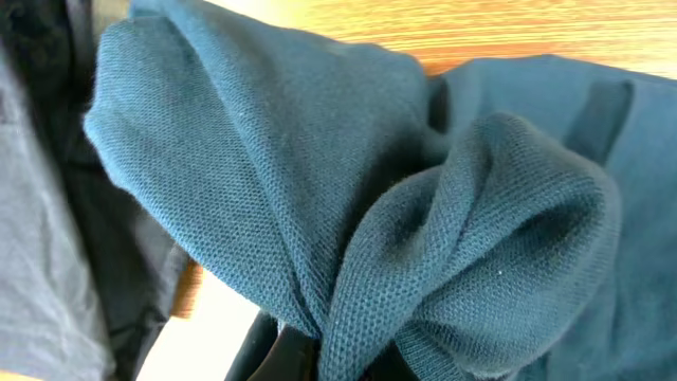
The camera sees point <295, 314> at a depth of 2.8 inches.
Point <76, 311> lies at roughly 7.4 inches from the camera.
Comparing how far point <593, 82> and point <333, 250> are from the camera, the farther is point <593, 82>.
